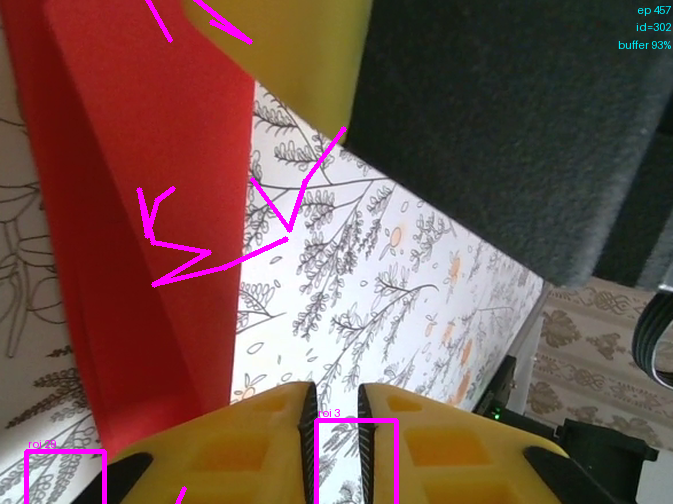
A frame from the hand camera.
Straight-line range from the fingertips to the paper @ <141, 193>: 5.9 cm.
